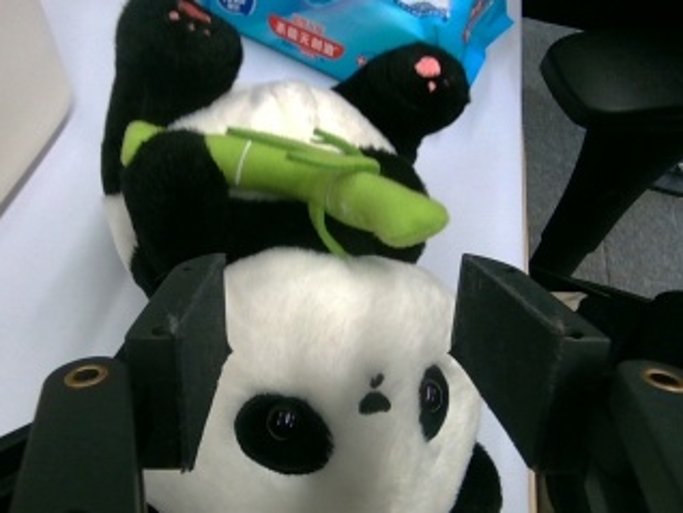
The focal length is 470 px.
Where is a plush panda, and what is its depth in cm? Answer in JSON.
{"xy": [329, 198], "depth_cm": 15.4}
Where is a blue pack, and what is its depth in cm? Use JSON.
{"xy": [329, 33], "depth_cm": 32.3}
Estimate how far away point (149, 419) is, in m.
0.07
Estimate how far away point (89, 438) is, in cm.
5.4
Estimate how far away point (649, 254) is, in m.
1.13
